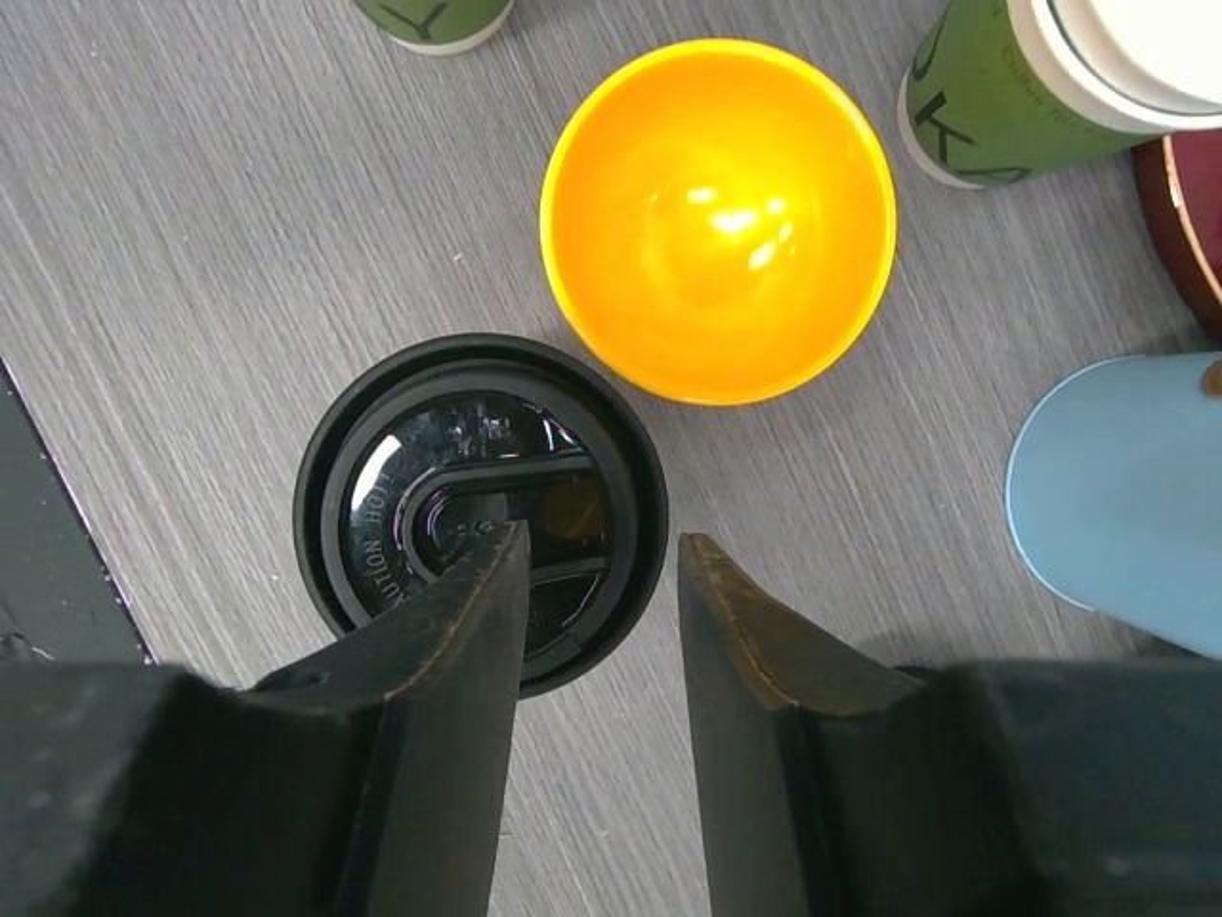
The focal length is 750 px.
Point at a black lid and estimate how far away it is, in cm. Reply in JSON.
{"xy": [464, 434], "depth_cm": 16.0}
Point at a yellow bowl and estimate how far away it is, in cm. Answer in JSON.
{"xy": [718, 211], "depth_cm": 26.6}
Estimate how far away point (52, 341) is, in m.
0.28
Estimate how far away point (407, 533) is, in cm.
15.9
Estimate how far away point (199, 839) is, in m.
0.04
